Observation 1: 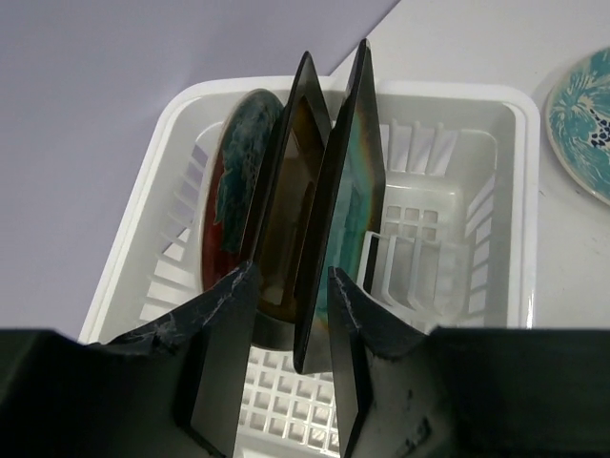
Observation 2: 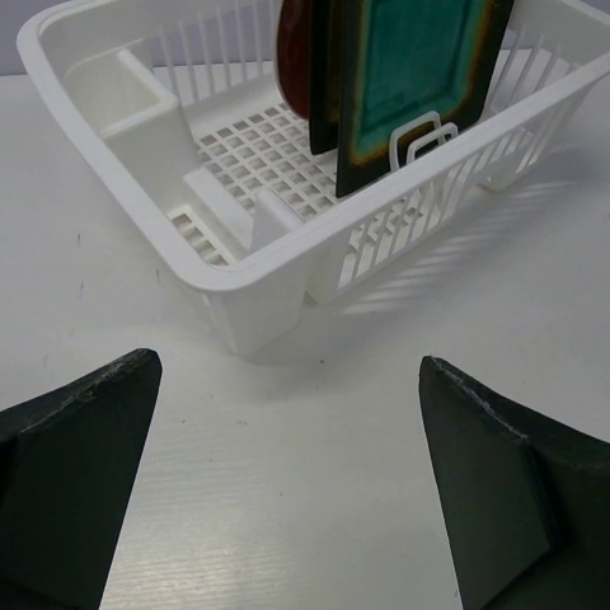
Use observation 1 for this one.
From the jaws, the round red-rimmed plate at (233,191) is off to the left as seen in the photo.
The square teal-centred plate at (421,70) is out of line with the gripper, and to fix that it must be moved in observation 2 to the left.
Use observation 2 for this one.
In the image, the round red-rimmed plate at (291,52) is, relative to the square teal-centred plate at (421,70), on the left.
